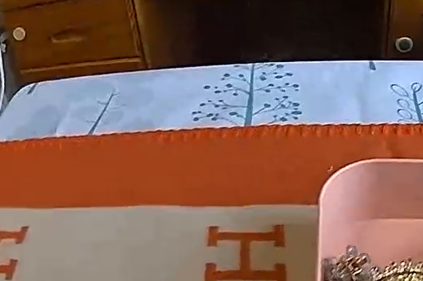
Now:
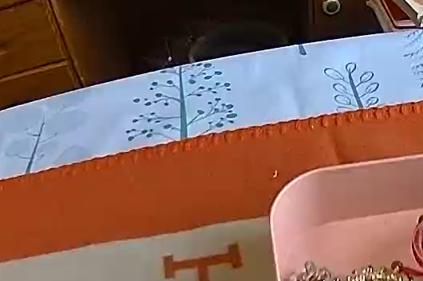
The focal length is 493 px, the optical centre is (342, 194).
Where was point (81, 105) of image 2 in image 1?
[152, 84]
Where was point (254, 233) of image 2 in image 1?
[301, 218]
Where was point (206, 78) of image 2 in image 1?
[276, 77]
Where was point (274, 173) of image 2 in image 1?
[329, 167]
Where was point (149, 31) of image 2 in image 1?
[224, 45]
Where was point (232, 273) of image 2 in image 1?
[273, 251]
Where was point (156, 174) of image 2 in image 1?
[216, 153]
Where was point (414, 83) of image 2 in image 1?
out of view
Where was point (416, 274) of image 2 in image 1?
out of view
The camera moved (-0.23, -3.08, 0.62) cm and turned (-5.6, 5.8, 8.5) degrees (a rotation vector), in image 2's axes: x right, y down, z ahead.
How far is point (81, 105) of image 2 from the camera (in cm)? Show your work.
Same point in image 1: (152, 84)
Lens distortion: too large to triangulate
Depth ≈ 36.3 cm
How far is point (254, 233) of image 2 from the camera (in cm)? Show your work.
Same point in image 1: (301, 218)
Lens distortion: small
With the camera's turn undone = (301, 218) rotated by (5.6, -5.8, -8.5) degrees = (251, 180)
Disparity in y = 180 - 233 = -53 px
Pixels from centre = 180 - 194 = -14 px
Depth = (focal length × move down - pixels from centre × move ahead) / disparity = (493 × (-3.08) - (-14) × 0.62) / (-53) = (-1518.44 - (-8.68)) / (-53) = -1509.76 / (-53) = 28.5 cm
